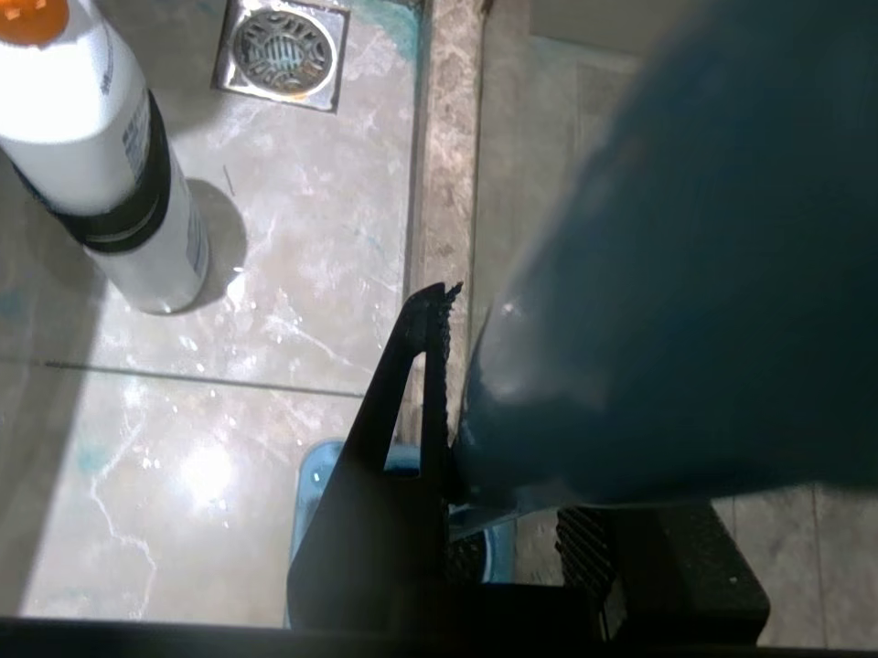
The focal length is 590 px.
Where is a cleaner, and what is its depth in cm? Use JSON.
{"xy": [94, 182], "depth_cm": 25.4}
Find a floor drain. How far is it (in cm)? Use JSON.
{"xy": [284, 41], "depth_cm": 47.8}
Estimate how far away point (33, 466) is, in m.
0.382
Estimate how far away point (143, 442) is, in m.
0.399
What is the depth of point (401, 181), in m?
0.470
